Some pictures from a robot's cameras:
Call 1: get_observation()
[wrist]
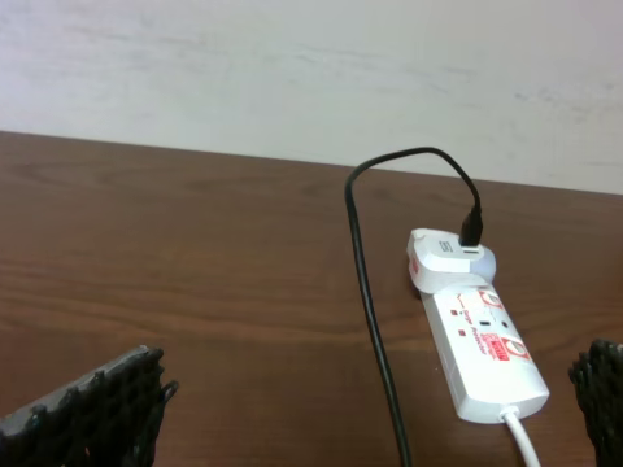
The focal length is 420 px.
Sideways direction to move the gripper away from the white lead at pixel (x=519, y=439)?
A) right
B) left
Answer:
B
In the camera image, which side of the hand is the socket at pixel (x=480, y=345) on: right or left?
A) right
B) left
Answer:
A
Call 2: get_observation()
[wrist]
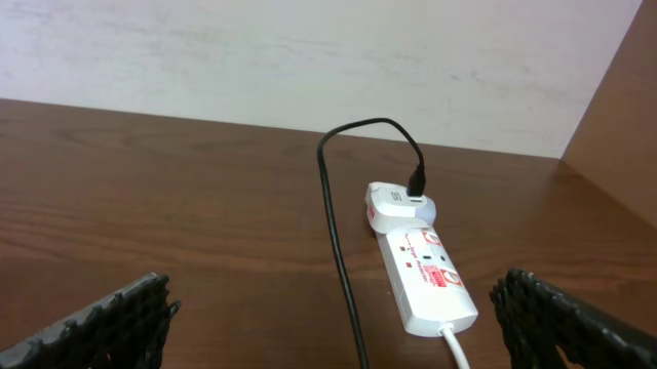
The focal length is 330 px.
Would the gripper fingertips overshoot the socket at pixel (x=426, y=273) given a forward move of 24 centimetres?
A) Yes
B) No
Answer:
A
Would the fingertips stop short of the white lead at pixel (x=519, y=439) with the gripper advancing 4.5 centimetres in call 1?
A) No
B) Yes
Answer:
B
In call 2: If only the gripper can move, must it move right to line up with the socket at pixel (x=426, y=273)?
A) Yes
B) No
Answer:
A
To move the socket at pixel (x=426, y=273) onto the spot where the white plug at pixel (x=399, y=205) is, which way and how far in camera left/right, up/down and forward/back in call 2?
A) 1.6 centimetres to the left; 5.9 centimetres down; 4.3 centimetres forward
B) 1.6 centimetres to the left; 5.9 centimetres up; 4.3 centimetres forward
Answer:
B
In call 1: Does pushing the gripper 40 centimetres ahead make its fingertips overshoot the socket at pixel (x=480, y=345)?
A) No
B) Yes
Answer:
B
